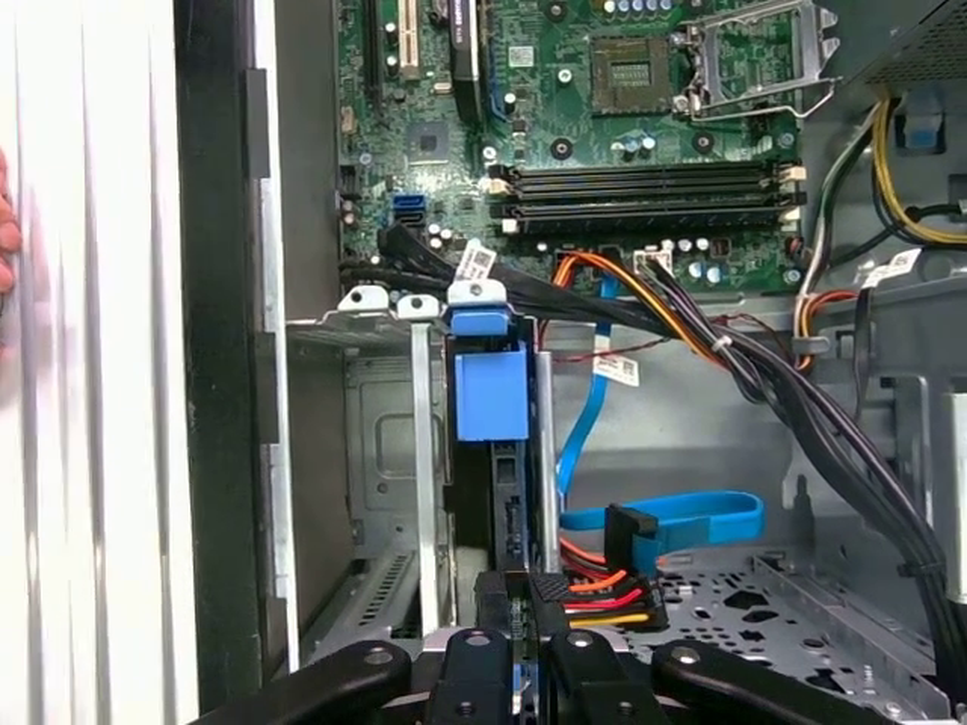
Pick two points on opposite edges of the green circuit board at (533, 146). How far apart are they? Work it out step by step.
True span ≈ 24.6 cm
Edges: (340, 146), (798, 146)
Span in the image = 798 - 340 = 458 px
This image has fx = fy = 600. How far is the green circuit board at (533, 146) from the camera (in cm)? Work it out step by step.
Distance = focal length * true span / span in the image = 600 * 24.6 / 458 = 32.2 cm
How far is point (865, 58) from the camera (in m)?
0.27
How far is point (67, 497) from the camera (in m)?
0.35
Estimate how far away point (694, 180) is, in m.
0.31
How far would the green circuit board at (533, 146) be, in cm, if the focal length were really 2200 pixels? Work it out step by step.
Distance = focal length * true span / span in the image = 2200 * 24.6 / 458 = 118.2 cm
